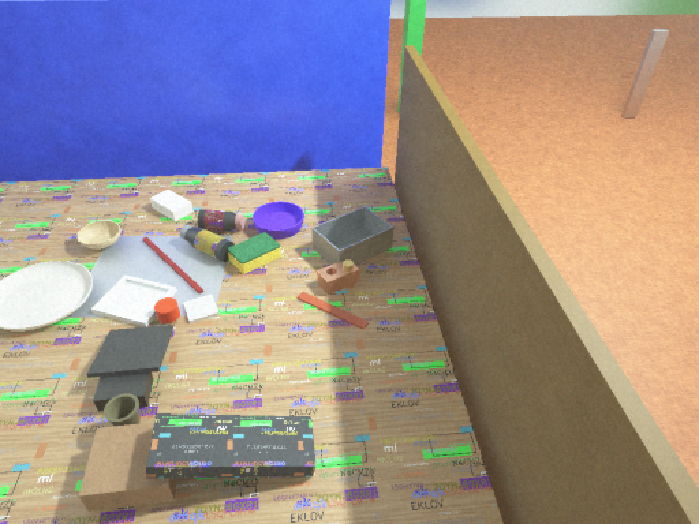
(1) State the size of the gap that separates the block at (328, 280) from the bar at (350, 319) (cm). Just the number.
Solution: 2
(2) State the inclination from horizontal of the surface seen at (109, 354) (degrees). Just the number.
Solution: 14
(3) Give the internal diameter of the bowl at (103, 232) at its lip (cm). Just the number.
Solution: 8
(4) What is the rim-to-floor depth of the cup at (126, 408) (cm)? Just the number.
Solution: 4
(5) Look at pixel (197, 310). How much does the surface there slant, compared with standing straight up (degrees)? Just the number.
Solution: 89
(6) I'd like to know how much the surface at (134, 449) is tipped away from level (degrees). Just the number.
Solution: 0
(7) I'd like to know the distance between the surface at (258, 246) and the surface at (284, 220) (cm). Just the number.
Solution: 13
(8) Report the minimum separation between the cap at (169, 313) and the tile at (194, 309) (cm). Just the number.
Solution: 1
